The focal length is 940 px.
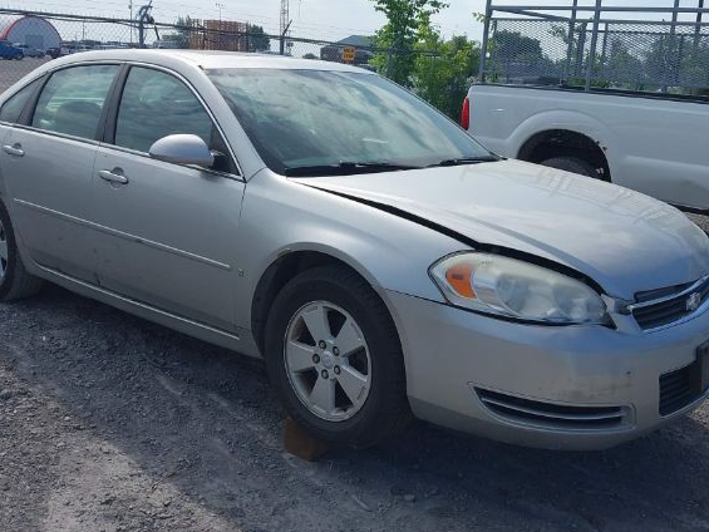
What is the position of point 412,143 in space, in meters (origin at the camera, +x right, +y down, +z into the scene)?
(0.28, -0.60, 4.58)

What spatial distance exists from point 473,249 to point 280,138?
1.22 metres

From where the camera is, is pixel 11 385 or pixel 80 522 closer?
pixel 80 522

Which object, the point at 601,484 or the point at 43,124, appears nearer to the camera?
the point at 601,484

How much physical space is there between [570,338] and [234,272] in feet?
4.83

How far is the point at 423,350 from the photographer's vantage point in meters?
3.31

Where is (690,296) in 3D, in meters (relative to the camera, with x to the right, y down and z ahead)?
(1.29, 0.12, 3.59)

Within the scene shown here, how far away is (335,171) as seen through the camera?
404 centimetres

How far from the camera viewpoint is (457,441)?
4019 millimetres

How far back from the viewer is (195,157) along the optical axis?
3.93 metres

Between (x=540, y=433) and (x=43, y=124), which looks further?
(x=43, y=124)

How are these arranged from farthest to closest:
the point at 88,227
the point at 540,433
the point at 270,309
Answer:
the point at 88,227
the point at 270,309
the point at 540,433

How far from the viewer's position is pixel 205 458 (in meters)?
3.75

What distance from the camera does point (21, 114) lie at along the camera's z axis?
5.32 m

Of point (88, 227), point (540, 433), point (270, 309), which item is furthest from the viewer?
point (88, 227)

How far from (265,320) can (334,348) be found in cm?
43

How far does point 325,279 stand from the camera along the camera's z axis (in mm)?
3537

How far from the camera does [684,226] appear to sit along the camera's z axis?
13.1 feet

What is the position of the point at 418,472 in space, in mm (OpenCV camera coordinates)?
(252, 809, 3715)

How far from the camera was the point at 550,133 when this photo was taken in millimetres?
8248

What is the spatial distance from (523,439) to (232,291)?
139cm

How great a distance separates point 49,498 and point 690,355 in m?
2.37

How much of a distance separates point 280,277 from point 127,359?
50.5 inches
